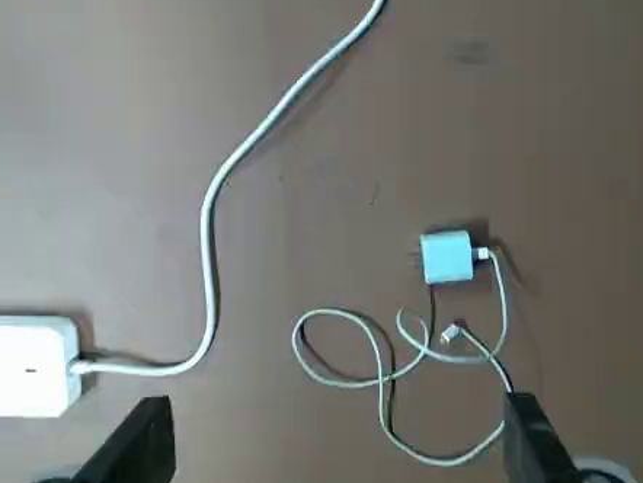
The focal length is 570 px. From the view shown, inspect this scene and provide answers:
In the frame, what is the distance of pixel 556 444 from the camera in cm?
11.1

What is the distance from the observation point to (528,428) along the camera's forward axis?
11.8 centimetres

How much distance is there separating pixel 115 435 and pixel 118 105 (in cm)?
43.1

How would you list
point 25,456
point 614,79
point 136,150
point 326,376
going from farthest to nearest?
point 25,456
point 326,376
point 136,150
point 614,79

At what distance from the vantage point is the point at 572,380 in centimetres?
53.1

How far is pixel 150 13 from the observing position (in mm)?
482

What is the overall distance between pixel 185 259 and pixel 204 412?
0.154m

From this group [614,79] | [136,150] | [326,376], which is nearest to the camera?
[614,79]

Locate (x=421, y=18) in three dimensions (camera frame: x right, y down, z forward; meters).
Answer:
(0.085, -0.191, 0.462)

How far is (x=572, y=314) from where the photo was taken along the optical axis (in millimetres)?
515

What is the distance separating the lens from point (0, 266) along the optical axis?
0.552 m

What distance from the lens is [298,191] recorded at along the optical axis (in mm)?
510

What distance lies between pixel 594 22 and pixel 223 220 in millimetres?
369

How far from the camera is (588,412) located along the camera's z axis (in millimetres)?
538

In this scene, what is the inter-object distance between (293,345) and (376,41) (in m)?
0.289

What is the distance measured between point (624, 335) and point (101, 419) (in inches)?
20.16

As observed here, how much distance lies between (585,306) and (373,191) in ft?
0.746

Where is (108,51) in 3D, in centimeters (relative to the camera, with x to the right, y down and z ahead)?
(-18.3, -16.5, 49.4)

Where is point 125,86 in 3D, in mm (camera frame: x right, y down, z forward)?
(-170, -136, 500)

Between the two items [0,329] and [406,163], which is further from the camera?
[0,329]

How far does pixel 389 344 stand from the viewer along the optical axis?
1.769 feet

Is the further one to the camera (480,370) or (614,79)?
(480,370)

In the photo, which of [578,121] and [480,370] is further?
[480,370]
